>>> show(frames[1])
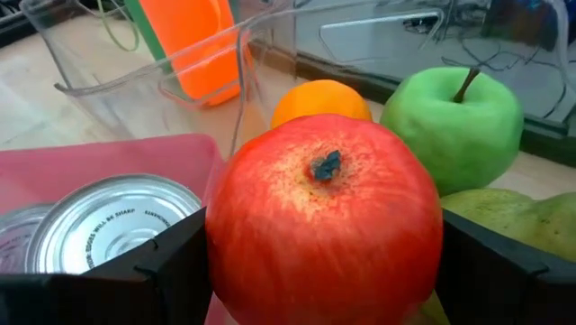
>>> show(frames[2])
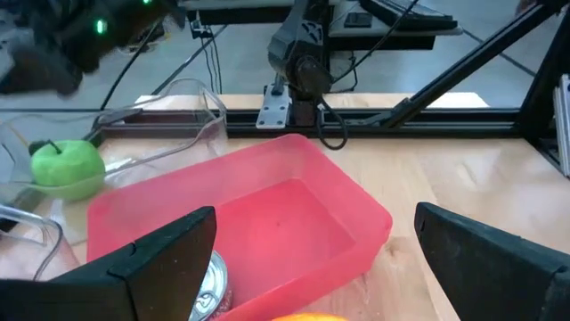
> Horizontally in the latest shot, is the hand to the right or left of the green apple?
right
